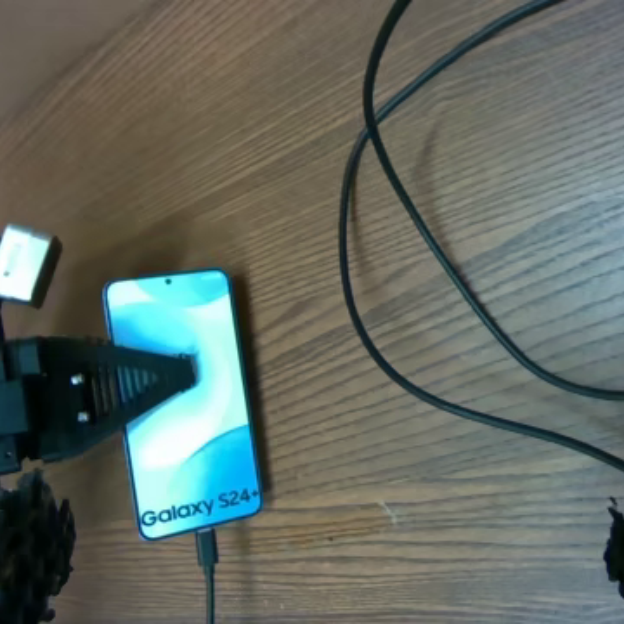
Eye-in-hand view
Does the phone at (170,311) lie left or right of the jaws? Left
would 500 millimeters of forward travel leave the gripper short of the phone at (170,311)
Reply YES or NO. NO
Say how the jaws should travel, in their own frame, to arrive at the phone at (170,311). Left 118 millimeters, down 76 millimeters, forward 248 millimeters
